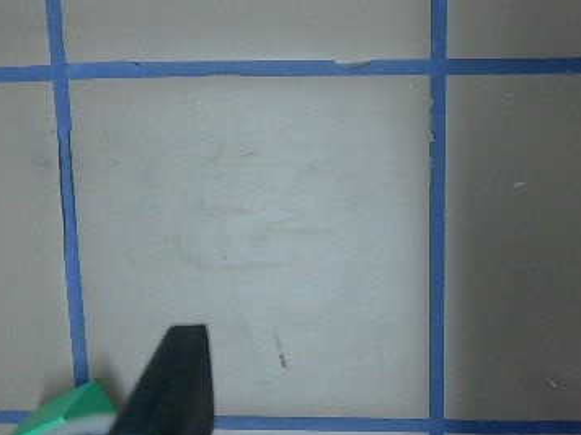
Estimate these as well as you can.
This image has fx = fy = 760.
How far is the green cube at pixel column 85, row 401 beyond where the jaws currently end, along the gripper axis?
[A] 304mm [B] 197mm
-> A
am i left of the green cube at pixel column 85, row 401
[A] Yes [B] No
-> B
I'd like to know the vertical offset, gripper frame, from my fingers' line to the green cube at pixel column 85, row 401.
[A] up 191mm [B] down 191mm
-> B
